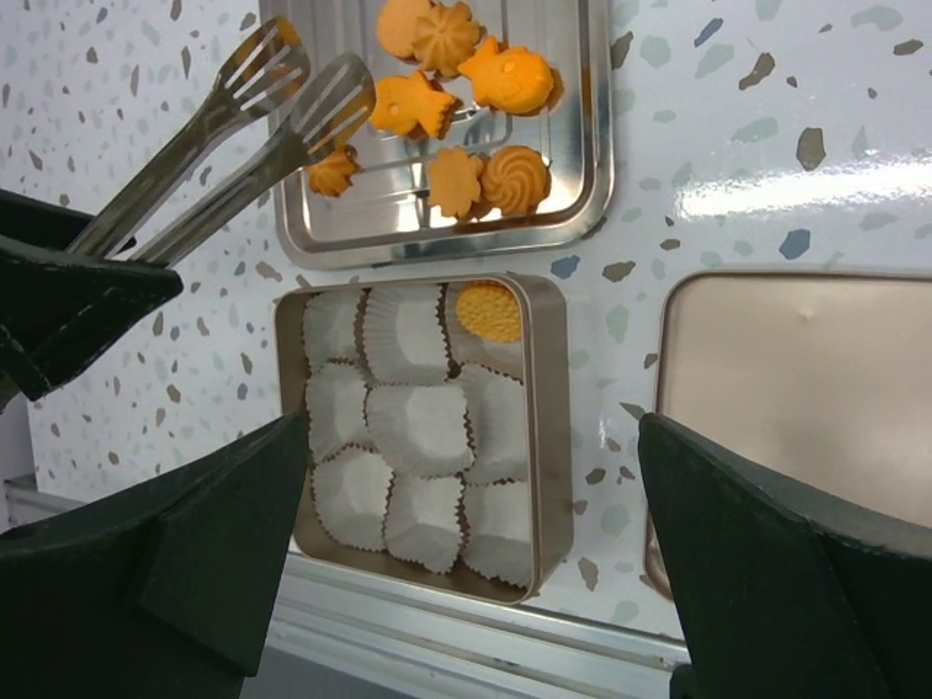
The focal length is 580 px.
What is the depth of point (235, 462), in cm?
10.7
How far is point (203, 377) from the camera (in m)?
0.513
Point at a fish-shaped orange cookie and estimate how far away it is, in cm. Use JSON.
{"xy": [409, 102], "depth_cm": 36.1}
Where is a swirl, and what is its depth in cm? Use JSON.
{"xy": [516, 178], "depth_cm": 33.4}
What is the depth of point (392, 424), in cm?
39.6
